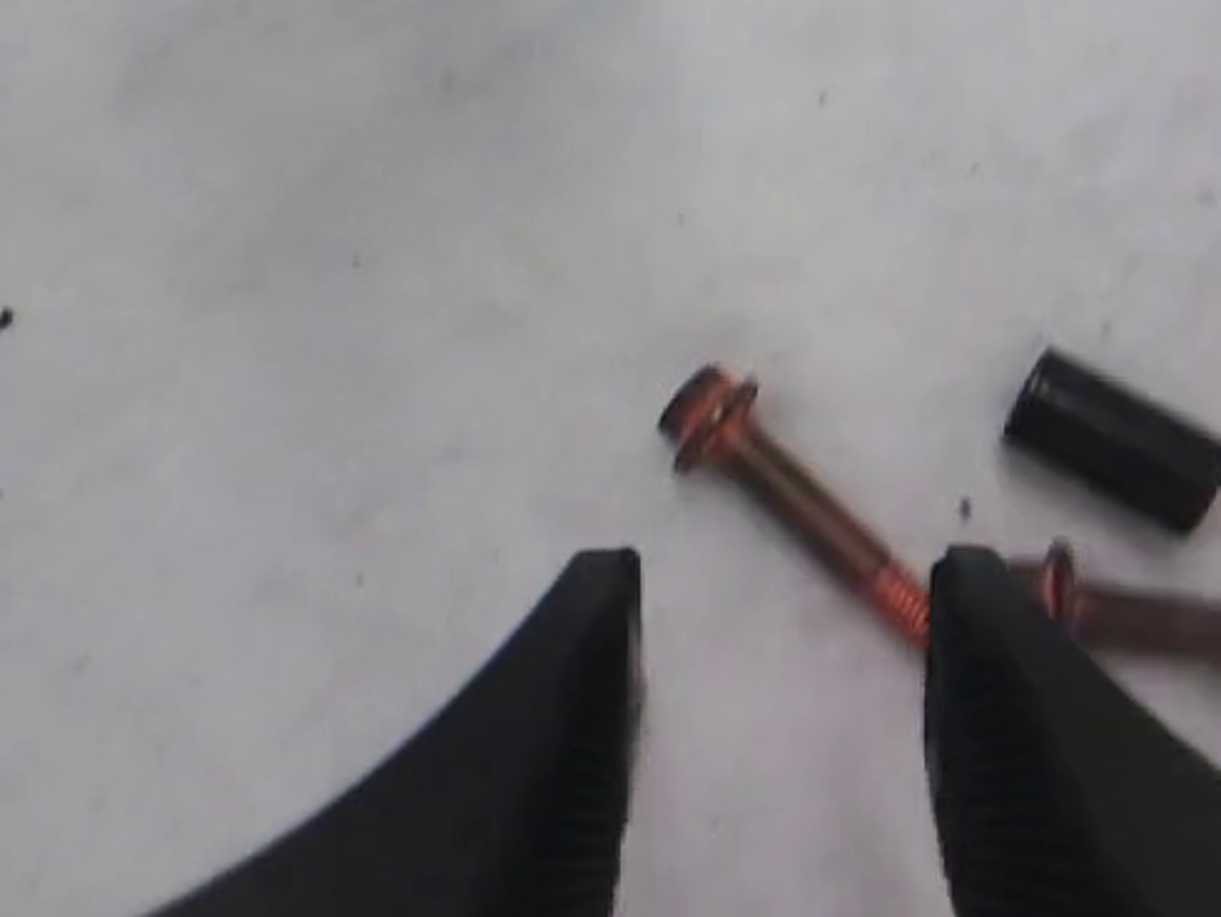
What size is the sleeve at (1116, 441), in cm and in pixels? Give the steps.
Real size ≈ 3.5 cm
Edge pixels: (1020, 388), (1214, 495)
Size in pixels = √((1214 - 1020)² + (495 - 388)²) = 222 px
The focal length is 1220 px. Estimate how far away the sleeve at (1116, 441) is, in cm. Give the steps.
Distance = focal length × real size / size in pixels = 1220 × 3.5 / 222 = 19.2 cm
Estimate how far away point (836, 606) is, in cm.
21.1
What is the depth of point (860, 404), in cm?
21.8
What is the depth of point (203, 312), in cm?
22.9
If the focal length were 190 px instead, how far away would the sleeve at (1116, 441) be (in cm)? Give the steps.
Distance = focal length × real size / size in pixels = 190 × 3.5 / 222 = 3.0 cm
